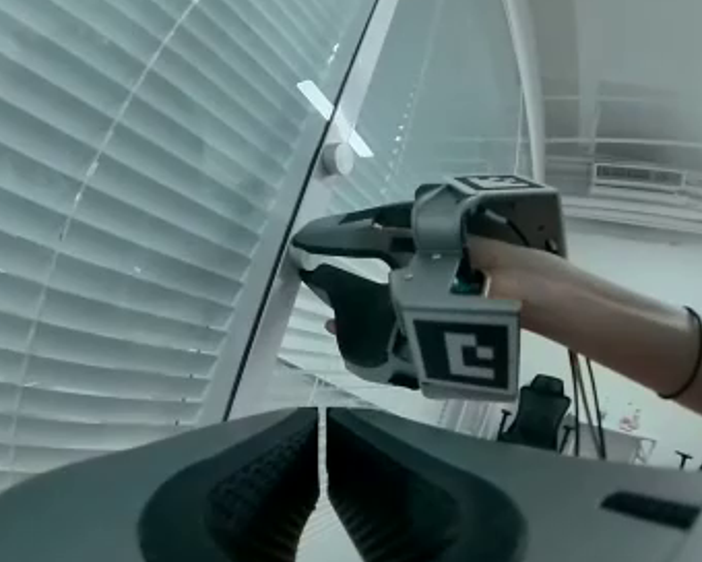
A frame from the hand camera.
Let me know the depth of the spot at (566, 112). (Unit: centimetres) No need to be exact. The camera is 308 centimeters from the spot at (566, 112).
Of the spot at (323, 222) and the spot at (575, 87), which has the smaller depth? The spot at (323, 222) is closer to the camera.
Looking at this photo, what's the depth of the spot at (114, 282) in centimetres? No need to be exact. It's about 19 centimeters away.
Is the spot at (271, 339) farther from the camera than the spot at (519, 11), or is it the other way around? It would be the spot at (519, 11).
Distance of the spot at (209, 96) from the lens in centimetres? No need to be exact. Roughly 21 centimeters from the viewpoint.
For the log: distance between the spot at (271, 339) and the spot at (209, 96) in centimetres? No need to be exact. The distance is about 24 centimeters.
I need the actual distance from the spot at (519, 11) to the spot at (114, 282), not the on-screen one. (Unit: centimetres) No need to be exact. Estimated: 278 centimeters.
